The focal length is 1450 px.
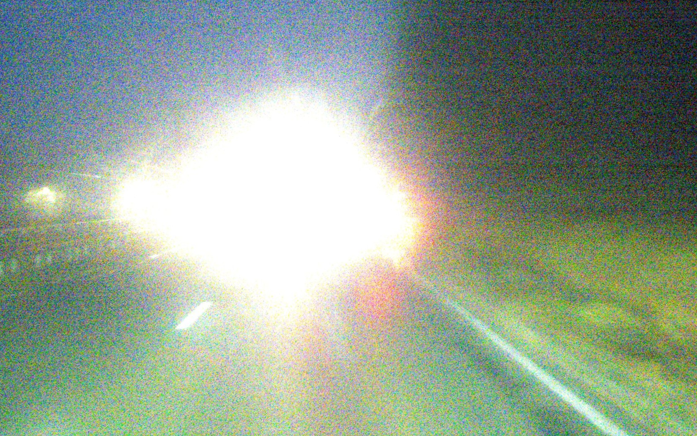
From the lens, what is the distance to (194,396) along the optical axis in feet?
36.5

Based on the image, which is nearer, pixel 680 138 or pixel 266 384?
pixel 266 384

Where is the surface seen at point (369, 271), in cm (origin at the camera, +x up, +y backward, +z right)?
(-109, -2979, 43)

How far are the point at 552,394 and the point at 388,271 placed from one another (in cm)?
1859

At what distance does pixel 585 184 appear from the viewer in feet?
138

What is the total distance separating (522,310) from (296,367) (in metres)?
4.77

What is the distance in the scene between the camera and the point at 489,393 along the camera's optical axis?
11061 millimetres

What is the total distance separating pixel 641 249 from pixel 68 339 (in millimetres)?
9397

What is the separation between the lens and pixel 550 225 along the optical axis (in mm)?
30883

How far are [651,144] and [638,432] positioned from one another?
23.9 m

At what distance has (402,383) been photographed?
1145 cm

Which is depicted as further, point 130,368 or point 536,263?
point 536,263

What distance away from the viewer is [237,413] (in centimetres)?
992

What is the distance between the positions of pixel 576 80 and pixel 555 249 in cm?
1439

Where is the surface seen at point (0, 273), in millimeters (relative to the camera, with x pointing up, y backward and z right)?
(-1041, -27155, -6539)

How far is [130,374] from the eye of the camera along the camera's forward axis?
41.3ft

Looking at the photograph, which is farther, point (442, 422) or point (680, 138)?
point (680, 138)

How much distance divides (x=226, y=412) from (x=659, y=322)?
6.02 m

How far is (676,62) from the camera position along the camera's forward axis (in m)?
32.6

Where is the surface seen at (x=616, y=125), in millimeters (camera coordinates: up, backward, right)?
(2150, -34227, 6329)

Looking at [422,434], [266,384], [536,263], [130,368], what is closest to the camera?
[422,434]

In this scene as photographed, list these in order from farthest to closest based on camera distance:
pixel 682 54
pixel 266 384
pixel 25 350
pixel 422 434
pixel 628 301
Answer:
pixel 682 54, pixel 628 301, pixel 25 350, pixel 266 384, pixel 422 434

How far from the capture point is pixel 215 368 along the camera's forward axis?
12865 millimetres
